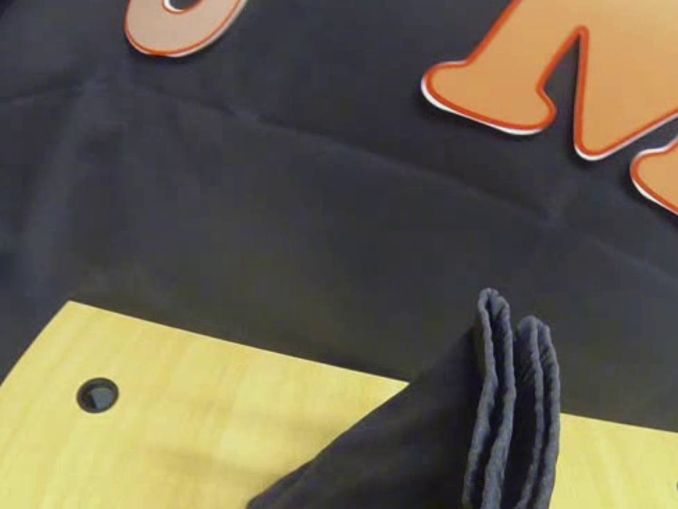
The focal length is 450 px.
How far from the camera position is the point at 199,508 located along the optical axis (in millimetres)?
410

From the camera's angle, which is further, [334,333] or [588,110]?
[334,333]

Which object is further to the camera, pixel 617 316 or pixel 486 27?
pixel 617 316

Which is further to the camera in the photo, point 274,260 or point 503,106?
point 274,260

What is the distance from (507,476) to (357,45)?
40.7cm

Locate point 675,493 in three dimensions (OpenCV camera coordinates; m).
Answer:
(0.544, 0.435, 0.473)

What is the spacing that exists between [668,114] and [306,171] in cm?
36.3

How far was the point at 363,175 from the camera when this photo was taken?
17.69 inches

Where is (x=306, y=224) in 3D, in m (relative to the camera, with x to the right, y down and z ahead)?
(-0.038, -0.039, 0.500)

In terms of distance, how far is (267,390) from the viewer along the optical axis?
589 mm

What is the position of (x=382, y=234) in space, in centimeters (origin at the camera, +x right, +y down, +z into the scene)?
(4.6, -2.5, 48.1)

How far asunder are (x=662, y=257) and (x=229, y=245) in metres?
0.510

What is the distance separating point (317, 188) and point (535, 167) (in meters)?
0.220

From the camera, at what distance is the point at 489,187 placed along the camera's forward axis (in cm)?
41.9

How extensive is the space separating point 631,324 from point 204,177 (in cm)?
56.7

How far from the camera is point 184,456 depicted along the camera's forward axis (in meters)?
0.470

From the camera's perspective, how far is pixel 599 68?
0.325 metres

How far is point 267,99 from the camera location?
1.421 ft

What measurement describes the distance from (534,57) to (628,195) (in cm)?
18.8

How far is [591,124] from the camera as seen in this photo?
0.358 meters

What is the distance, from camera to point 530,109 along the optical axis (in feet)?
1.212
